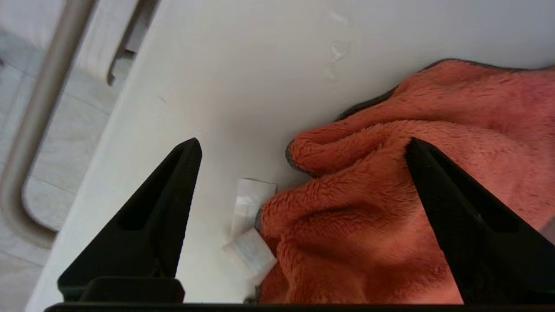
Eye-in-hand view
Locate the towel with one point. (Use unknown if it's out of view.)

[390, 194]

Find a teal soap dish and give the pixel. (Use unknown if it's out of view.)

unknown

